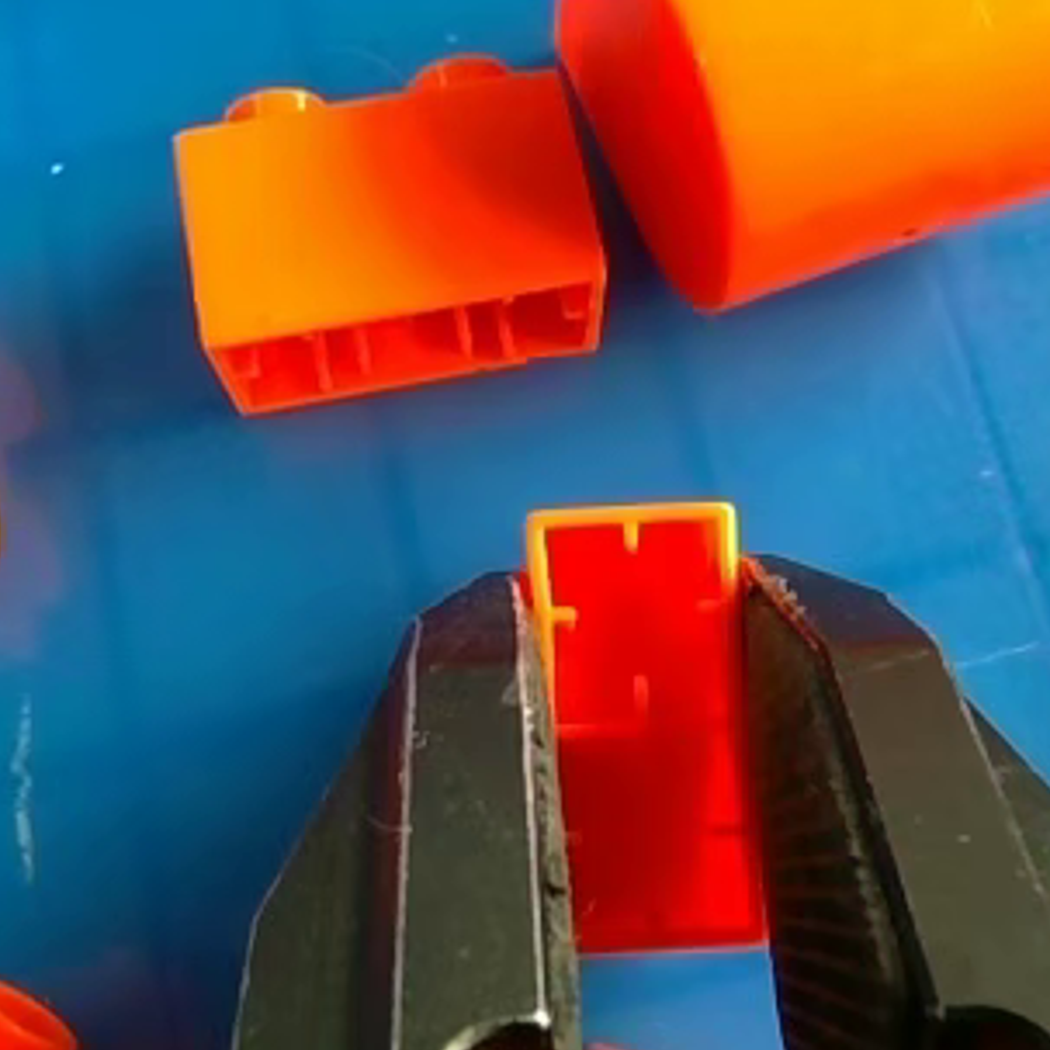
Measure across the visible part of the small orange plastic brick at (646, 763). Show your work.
True size ≈ 3.0 cm
Edge pixels: (631, 509), (657, 948)
Apparent size = sqrt((657 - 631)^2 + (948 - 509)^2) = 440 px
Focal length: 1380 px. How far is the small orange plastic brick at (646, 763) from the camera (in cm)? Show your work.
Depth = focal length * true size / apparent size = 1380 * 3.0 / 440 = 9.4 cm
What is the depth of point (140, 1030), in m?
0.10
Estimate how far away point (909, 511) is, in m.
0.11
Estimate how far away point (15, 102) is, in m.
0.12
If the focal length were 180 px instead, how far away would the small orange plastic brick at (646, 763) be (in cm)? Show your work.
Depth = focal length * true size / apparent size = 180 * 3.0 / 440 = 1.2 cm
